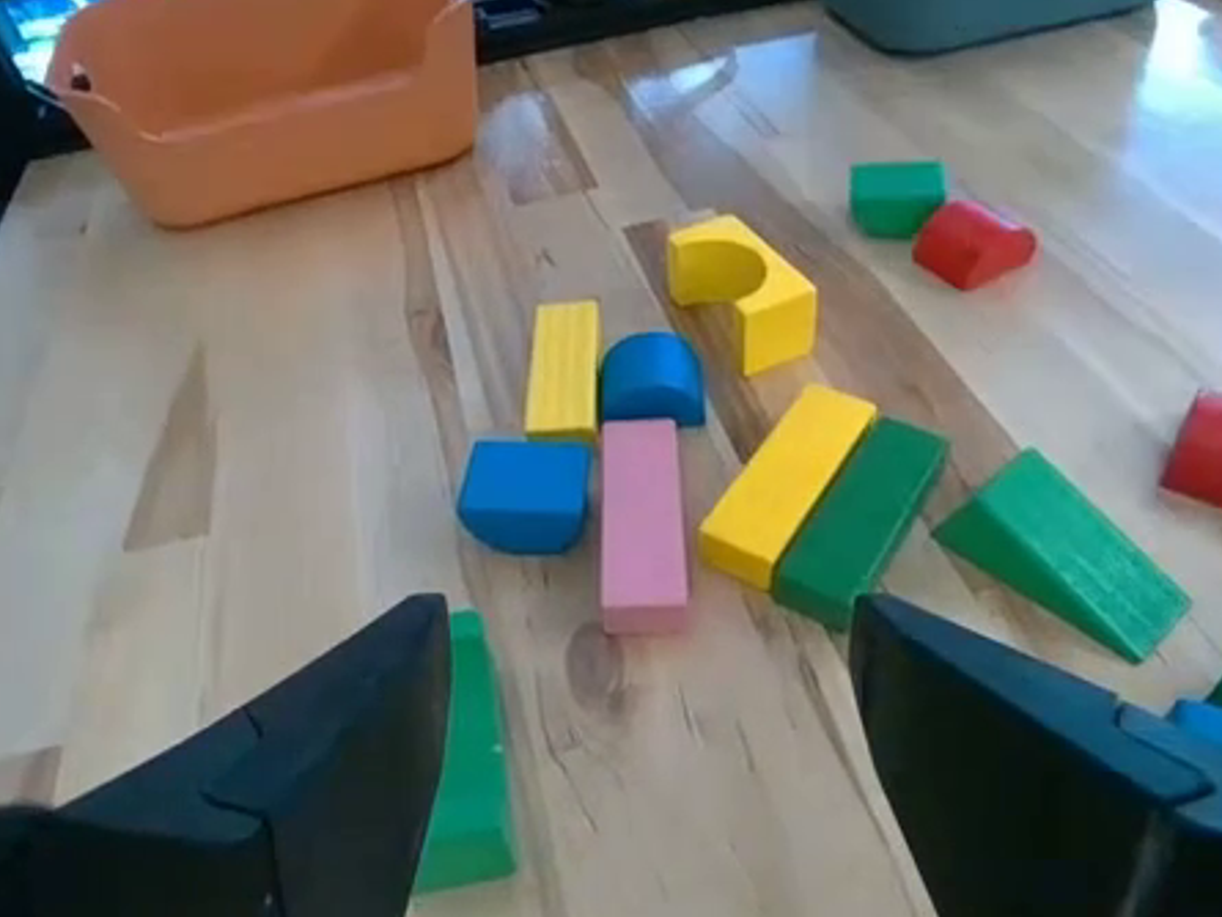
Q: To get to the yellow arch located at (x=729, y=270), what vertical direction in the photo does the pink bar need to move in?
A: up
Q: if the fingers only open to 4.1 cm, is the pink bar too wide for them?
A: no
